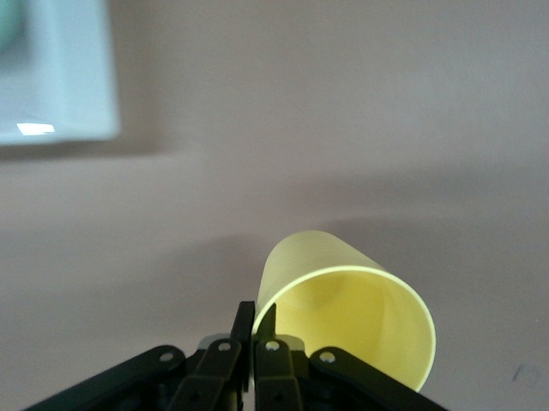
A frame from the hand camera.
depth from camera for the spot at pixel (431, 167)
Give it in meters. 0.294
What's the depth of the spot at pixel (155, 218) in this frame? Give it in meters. 0.286
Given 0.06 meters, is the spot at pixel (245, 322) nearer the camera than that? no
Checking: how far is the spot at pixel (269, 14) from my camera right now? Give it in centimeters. 26.8
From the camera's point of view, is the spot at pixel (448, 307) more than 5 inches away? yes
